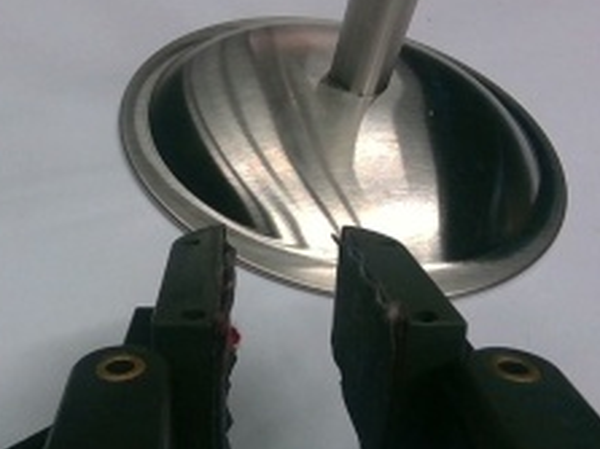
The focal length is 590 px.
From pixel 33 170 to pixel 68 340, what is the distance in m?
0.061

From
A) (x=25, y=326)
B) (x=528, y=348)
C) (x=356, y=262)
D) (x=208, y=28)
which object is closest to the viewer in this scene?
(x=356, y=262)

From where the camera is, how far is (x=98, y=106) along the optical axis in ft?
0.624

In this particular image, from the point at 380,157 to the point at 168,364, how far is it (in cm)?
12.6

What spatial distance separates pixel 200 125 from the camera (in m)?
0.179

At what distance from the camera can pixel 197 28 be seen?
0.237 m

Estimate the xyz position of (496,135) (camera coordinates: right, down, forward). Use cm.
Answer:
(6.5, -2.9, 20.7)

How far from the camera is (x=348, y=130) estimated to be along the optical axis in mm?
189

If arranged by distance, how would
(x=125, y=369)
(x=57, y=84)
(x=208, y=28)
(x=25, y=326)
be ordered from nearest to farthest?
1. (x=125, y=369)
2. (x=25, y=326)
3. (x=57, y=84)
4. (x=208, y=28)

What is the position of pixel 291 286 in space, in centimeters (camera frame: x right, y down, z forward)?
(-0.2, 1.6, 15.2)

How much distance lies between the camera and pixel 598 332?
0.162 meters

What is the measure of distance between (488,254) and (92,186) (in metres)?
0.114

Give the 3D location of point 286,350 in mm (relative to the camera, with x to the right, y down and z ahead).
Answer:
(-3, 30, 138)

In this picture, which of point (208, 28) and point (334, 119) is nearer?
point (334, 119)

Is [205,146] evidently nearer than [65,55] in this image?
Yes

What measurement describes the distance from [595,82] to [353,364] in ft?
0.727

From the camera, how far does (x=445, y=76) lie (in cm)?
22.0

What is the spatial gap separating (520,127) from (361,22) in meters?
0.084

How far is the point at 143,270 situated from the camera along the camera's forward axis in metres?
0.146

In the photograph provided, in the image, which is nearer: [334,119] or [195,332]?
[195,332]

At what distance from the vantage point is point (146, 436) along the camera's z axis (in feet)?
0.190

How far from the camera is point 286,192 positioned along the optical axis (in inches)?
6.61

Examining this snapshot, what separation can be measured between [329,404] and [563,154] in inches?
5.50
